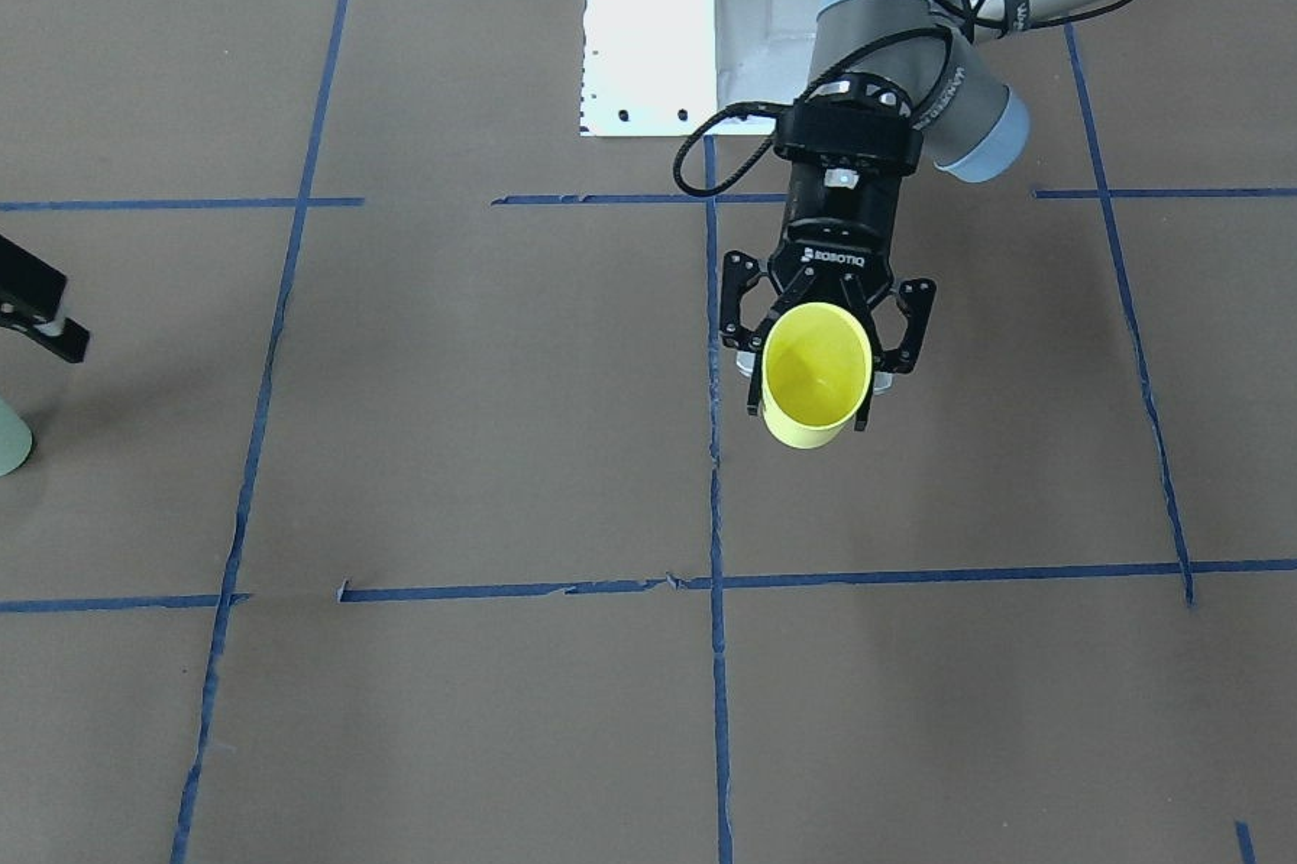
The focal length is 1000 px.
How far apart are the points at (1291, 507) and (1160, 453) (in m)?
0.122
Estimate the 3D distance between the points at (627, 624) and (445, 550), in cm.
16.9
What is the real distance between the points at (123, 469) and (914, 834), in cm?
72.2
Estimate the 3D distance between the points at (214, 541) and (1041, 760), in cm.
70.0
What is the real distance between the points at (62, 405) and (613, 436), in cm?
48.3
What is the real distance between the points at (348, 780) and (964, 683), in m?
0.483
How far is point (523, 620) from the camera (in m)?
0.815
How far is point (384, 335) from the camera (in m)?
0.918
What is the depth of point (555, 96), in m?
1.041
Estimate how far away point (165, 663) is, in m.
0.787
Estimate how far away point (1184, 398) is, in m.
0.927
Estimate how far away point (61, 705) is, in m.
0.777
